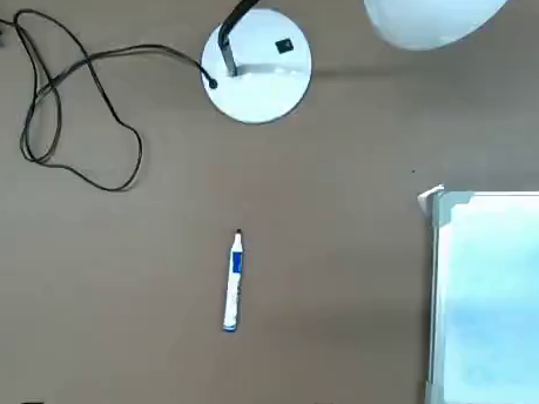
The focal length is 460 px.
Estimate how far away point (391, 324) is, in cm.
60.4
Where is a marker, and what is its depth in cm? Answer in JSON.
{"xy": [236, 250], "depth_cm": 60.2}
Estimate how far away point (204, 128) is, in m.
0.598
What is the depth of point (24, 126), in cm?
61.1
